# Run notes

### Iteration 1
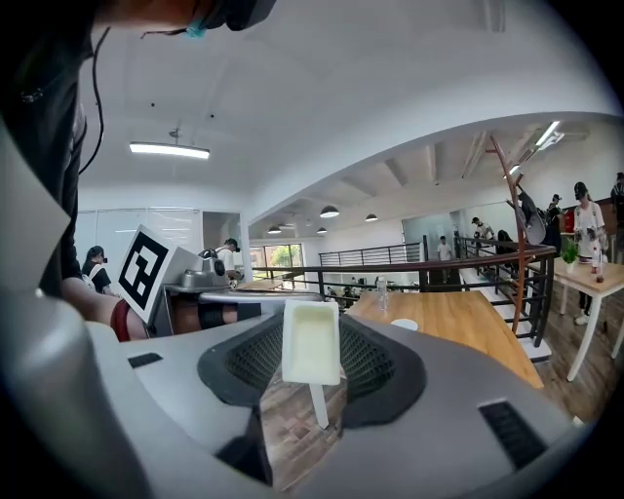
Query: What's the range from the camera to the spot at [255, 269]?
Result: 11 ft
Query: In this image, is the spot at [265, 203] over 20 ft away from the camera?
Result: no
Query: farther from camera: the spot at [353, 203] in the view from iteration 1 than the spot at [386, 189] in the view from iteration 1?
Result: yes

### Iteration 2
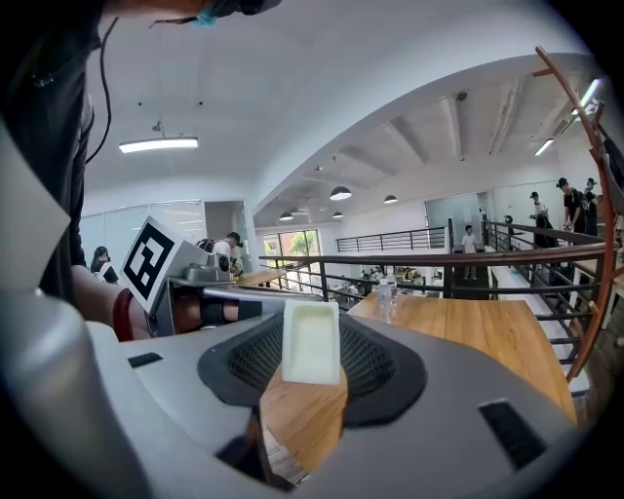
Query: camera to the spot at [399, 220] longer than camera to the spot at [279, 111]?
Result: yes
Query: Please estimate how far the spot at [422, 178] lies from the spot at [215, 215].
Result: 23 ft
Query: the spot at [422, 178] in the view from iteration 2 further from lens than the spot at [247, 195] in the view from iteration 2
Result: yes

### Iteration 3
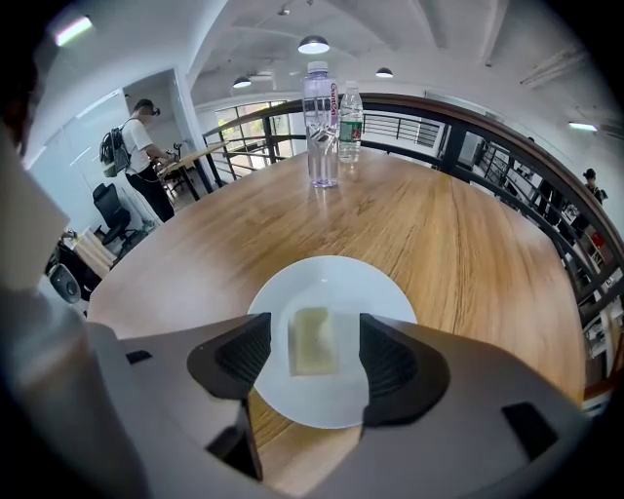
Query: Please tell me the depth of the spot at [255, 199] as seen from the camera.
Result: 1 ft
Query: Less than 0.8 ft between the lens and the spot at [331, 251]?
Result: yes
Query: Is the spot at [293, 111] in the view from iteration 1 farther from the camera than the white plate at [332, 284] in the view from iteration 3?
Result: yes
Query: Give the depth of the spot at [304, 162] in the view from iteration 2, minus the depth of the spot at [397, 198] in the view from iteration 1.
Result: -14 ft
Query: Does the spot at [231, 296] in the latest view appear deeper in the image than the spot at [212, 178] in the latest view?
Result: no
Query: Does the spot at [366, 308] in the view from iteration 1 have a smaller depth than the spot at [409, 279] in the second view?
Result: yes
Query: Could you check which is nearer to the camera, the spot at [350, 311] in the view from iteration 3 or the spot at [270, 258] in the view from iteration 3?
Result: the spot at [350, 311] in the view from iteration 3
